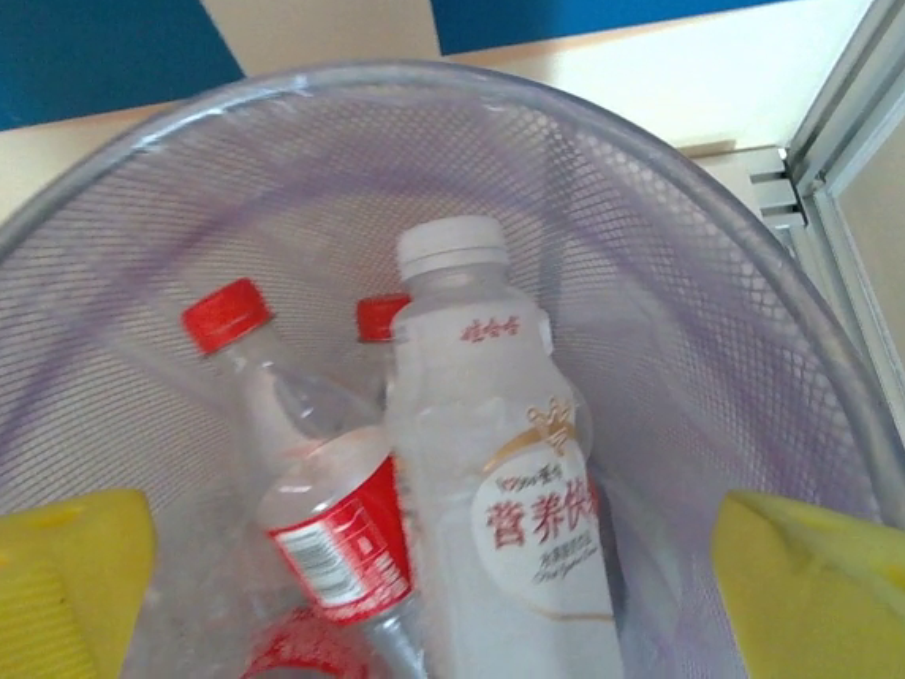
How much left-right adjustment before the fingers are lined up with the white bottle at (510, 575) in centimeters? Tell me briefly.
2.4 cm to the right.
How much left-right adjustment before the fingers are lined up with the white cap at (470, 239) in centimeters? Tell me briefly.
1.3 cm to the right.
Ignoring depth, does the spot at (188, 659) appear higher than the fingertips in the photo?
No.
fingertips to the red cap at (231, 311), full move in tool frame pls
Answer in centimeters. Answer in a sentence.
It's 7.1 cm to the left, 3.1 cm down and 12.6 cm forward.
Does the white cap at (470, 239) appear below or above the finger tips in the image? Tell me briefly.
The white cap at (470, 239) appears above the finger tips in the image.
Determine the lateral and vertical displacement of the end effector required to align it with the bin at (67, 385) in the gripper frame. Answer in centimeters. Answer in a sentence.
To center the bin at (67, 385) on the tool axis, the gripper moves 12.6 cm to the left and 5.0 cm down.
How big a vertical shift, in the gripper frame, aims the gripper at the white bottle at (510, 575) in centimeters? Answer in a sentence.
Move 8.4 cm down.
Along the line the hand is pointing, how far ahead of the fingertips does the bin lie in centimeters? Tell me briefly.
10.7 cm.
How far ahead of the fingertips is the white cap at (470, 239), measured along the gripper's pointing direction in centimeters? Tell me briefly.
13.4 cm in the pointing direction.
